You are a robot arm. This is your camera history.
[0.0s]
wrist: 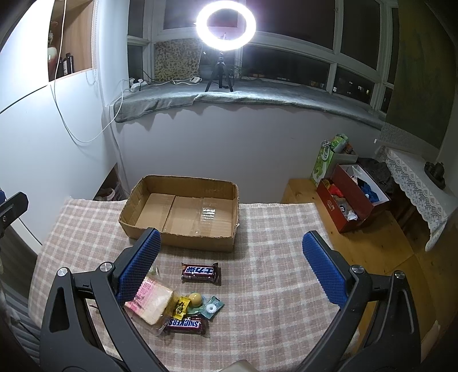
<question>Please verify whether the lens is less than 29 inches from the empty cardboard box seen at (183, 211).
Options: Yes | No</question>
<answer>Yes</answer>
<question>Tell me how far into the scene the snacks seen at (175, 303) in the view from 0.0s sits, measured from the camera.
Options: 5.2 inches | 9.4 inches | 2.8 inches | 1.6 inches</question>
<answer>9.4 inches</answer>
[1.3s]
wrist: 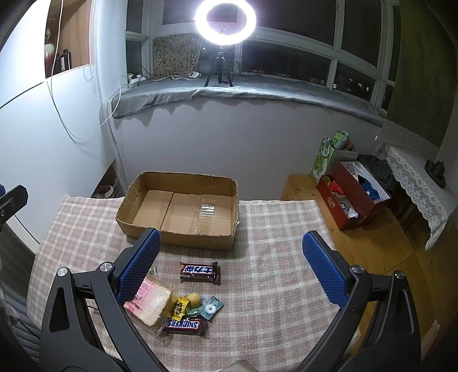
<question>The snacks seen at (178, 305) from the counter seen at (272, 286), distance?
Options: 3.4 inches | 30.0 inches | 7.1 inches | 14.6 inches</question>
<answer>7.1 inches</answer>
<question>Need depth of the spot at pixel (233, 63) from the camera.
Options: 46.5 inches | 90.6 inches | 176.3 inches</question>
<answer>46.5 inches</answer>
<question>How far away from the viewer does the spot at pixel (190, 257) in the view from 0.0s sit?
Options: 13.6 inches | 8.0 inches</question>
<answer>13.6 inches</answer>
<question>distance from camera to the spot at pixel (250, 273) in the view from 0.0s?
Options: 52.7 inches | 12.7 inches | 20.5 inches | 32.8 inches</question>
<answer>12.7 inches</answer>
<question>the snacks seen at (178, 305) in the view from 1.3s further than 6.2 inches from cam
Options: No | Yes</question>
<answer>Yes</answer>
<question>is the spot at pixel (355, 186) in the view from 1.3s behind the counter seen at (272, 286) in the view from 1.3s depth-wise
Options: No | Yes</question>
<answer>Yes</answer>
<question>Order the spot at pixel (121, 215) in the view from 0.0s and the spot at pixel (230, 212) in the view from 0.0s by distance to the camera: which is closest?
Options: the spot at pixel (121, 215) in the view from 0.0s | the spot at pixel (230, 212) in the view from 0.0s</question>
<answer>the spot at pixel (121, 215) in the view from 0.0s</answer>
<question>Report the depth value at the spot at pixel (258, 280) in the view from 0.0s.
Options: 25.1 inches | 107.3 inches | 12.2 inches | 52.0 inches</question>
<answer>12.2 inches</answer>
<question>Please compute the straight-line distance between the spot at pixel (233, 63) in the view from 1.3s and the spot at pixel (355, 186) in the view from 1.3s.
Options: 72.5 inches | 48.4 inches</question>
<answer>48.4 inches</answer>
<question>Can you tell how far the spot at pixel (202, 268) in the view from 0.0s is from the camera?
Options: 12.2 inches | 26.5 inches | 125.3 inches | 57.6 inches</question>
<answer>12.2 inches</answer>
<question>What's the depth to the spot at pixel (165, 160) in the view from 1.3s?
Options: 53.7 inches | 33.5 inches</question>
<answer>33.5 inches</answer>
